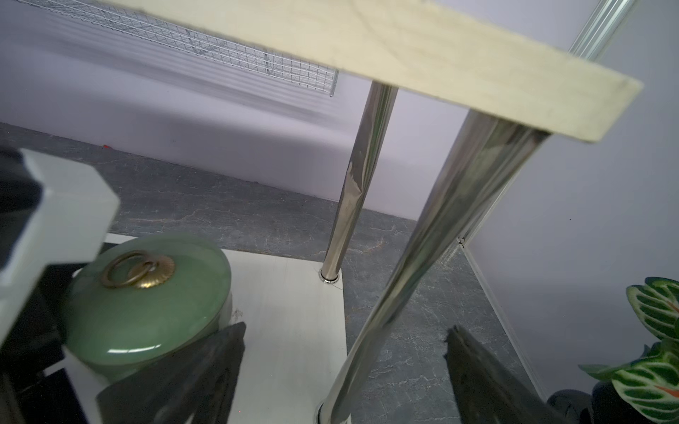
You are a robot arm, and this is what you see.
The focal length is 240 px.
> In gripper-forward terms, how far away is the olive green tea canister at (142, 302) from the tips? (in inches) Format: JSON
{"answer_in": 1.0}
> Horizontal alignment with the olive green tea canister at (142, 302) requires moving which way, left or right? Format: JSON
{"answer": "left"}
